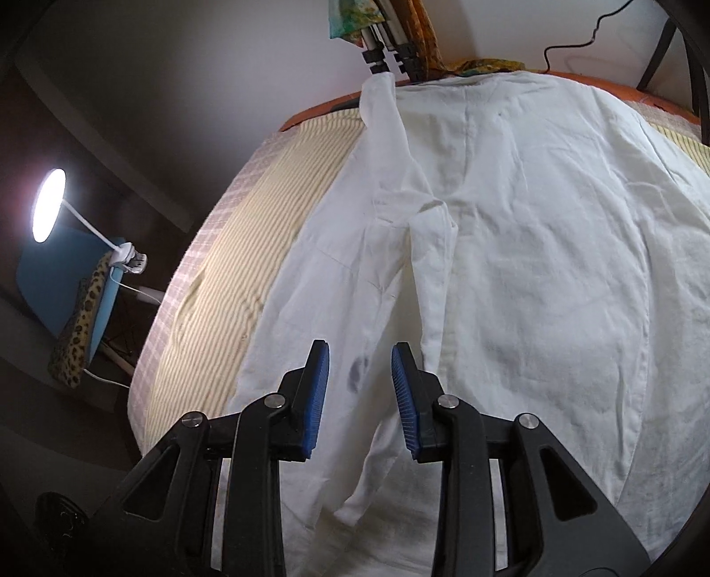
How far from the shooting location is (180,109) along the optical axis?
1.798 ft

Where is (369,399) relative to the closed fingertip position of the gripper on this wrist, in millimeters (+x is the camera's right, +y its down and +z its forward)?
(5, 20, -9)

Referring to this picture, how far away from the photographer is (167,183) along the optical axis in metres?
1.067

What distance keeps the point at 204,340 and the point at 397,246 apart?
0.209m

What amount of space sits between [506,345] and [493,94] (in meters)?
0.235

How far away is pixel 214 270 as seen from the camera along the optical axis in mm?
288

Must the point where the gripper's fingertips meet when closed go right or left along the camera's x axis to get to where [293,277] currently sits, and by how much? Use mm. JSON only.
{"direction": "left", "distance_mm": 46}

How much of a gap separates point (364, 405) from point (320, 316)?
6.3 centimetres

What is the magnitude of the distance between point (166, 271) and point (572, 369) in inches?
63.22

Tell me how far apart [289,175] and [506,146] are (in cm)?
24.6

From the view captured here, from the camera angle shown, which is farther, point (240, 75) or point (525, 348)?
point (240, 75)

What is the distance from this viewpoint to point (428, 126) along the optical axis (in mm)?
213

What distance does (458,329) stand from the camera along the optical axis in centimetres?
12.8

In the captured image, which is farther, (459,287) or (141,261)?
(141,261)

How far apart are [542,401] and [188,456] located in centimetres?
13.3

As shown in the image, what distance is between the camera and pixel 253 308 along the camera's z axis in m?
0.219

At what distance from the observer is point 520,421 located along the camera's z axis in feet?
0.204

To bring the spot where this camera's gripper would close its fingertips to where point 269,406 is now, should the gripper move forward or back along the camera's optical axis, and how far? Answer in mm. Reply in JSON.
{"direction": "back", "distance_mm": 57}

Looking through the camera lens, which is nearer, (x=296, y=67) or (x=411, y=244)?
(x=411, y=244)

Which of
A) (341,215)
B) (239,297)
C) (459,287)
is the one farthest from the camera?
(239,297)

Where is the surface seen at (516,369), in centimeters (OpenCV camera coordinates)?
(7.3, 4.1, 10.5)

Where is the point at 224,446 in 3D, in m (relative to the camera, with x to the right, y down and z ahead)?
(-0.038, 0.049, 0.062)

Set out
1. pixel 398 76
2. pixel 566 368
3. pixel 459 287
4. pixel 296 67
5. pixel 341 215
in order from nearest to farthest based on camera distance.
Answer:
pixel 566 368
pixel 459 287
pixel 341 215
pixel 398 76
pixel 296 67

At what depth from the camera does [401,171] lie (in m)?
0.177

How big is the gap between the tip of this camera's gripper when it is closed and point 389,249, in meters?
0.059

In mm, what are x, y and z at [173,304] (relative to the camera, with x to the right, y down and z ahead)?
(-257, 35, 320)

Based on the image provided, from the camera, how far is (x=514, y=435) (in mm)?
60
